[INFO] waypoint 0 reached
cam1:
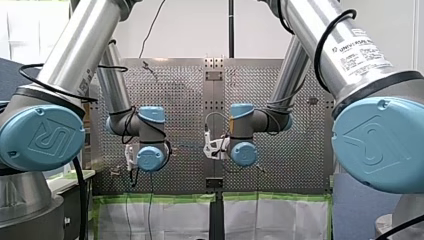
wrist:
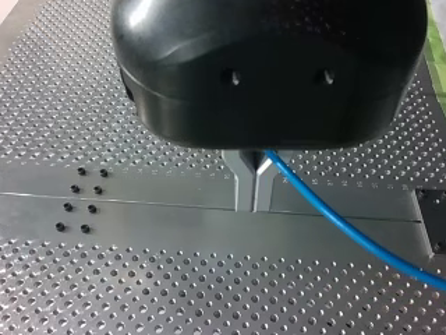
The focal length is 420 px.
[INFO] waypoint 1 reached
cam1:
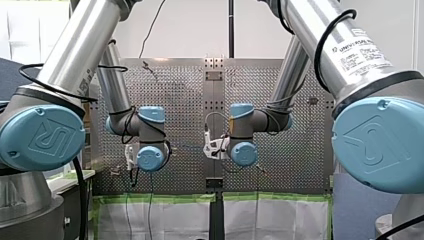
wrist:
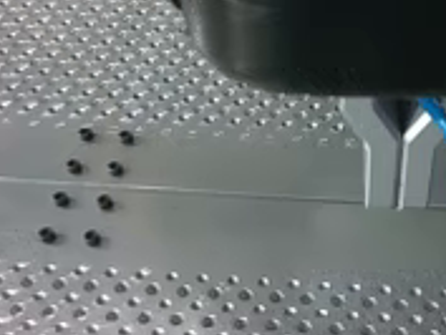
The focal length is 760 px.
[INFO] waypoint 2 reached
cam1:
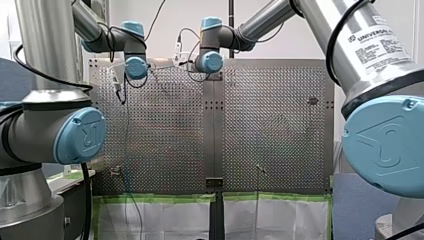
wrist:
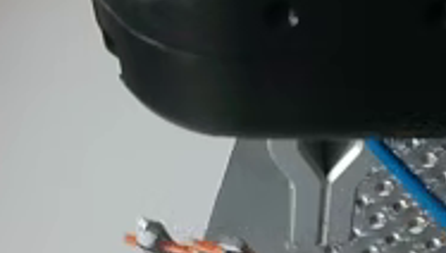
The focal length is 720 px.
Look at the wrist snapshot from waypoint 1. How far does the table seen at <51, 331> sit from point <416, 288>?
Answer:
23.0 cm
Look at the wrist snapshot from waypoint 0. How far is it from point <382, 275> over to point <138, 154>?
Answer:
35.4 cm
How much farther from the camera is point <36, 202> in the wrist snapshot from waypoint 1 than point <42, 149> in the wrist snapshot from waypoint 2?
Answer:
8.3 cm
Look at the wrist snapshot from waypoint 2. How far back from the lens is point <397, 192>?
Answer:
37.5 cm
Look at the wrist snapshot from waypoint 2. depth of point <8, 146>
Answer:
48.8 cm
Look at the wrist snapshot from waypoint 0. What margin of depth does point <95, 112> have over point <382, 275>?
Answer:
17.6 cm
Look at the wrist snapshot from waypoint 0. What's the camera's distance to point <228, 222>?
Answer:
52.5 cm
